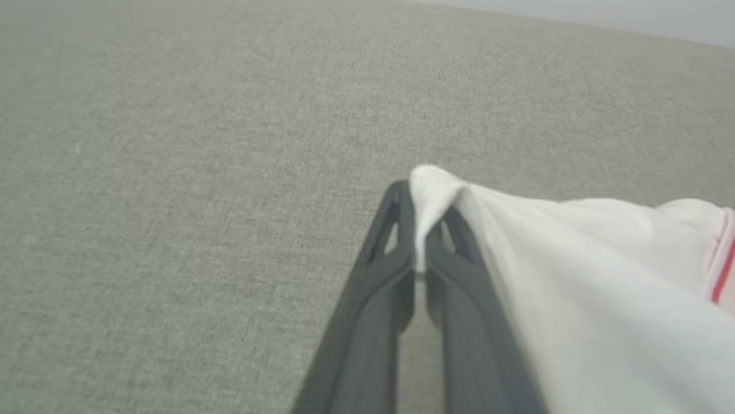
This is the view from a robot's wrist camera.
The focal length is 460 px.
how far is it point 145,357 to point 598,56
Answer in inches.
13.7 in.
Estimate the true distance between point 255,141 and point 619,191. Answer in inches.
7.7 in.
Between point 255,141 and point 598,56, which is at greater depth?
Point 598,56.
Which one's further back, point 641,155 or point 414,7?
Point 414,7.
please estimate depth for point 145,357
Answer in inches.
6.9 in.
